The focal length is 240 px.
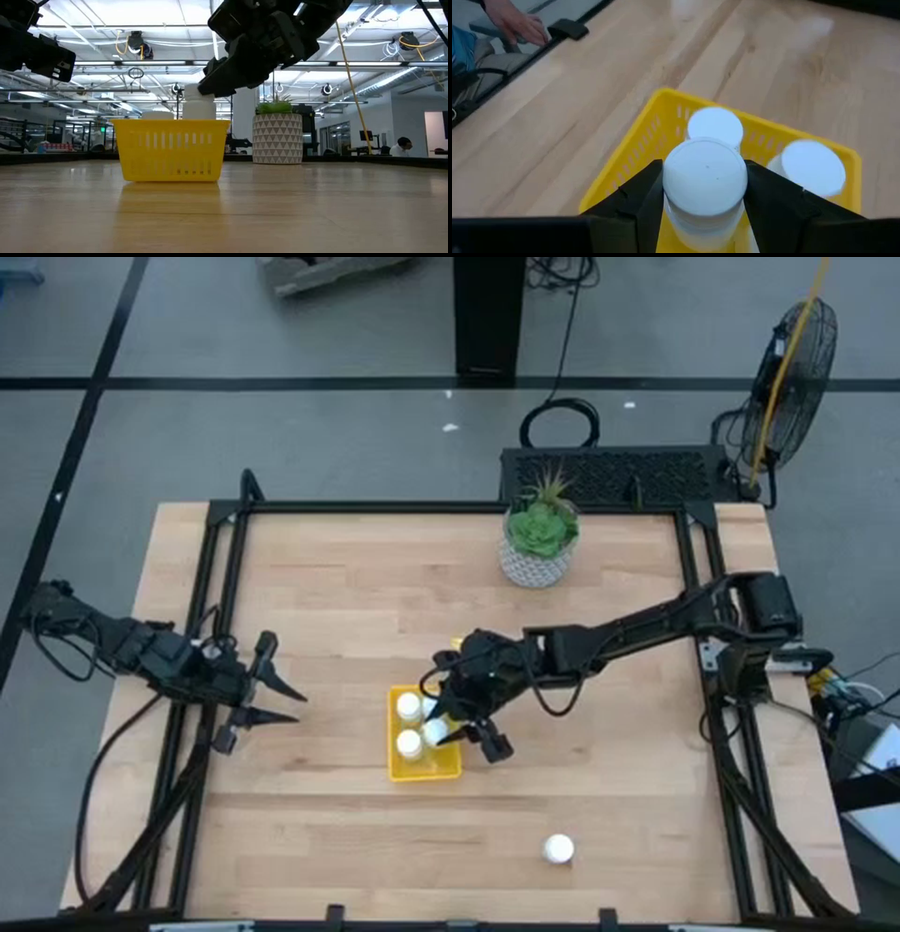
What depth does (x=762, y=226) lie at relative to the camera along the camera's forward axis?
0.081m

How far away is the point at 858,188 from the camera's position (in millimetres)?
136

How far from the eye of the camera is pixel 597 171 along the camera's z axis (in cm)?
21.7

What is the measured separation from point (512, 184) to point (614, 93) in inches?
5.25

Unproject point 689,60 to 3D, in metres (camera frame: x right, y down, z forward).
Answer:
(0.017, -0.083, 0.298)

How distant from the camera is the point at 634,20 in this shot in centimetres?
35.2

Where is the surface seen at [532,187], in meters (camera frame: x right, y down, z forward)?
(-0.128, 0.054, 0.210)

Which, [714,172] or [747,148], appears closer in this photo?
[714,172]

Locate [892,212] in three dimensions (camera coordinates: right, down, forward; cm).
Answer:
(17.5, 6.9, 18.7)

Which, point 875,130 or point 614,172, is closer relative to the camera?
point 614,172

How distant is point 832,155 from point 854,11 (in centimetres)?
33.3

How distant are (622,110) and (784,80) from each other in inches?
7.43

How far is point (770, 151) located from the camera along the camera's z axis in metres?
0.179

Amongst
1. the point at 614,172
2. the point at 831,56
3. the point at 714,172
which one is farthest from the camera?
the point at 831,56

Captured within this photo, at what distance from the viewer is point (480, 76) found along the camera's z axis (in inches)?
10.63

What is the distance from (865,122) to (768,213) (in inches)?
9.09

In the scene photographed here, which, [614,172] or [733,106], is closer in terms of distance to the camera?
[614,172]

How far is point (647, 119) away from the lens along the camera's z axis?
7.17 inches

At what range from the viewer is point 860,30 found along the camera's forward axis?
32.3cm

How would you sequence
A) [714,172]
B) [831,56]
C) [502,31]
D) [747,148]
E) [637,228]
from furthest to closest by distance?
[502,31]
[831,56]
[747,148]
[714,172]
[637,228]

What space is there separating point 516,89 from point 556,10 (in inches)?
81.00

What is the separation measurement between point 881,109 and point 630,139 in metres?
0.262

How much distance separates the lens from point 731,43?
0.315 meters
